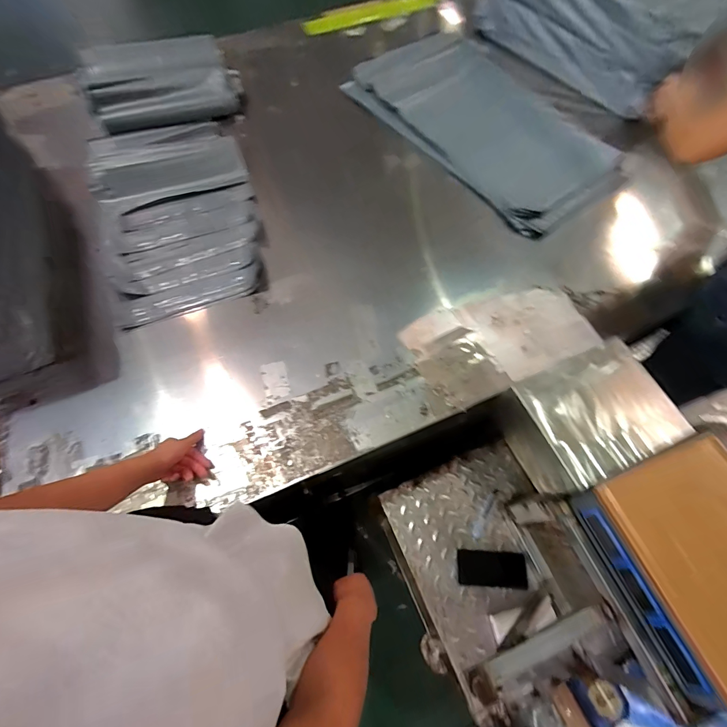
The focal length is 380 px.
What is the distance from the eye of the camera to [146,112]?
1.014m

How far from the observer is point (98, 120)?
968 millimetres

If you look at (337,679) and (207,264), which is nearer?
(337,679)

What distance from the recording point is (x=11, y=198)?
3.053 ft

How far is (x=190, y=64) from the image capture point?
105.8cm

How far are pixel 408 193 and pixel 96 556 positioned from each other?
1115mm

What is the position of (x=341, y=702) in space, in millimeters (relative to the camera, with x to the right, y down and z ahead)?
(-20, 307, 343)

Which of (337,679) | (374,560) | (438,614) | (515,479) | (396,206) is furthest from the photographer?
(374,560)

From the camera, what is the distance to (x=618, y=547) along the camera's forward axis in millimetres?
606

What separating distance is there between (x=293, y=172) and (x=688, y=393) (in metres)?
1.177

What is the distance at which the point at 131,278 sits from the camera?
833mm

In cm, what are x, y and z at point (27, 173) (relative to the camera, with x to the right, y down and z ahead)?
(-79.5, -44.9, 89.8)

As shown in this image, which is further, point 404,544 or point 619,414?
point 404,544

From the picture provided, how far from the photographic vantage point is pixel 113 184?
36.61 inches

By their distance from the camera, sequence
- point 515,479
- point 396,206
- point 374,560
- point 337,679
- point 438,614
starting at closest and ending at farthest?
point 337,679 < point 438,614 < point 515,479 < point 396,206 < point 374,560

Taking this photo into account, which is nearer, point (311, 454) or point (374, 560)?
point (311, 454)

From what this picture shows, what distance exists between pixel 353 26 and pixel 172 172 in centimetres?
86.8

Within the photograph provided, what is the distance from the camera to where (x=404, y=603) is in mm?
1289

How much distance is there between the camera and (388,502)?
0.952 metres

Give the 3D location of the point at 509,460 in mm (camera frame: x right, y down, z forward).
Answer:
(387, 257, 1006)

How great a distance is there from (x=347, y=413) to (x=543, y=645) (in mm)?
495

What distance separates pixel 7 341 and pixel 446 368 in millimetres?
811

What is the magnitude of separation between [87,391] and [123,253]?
1.086 feet
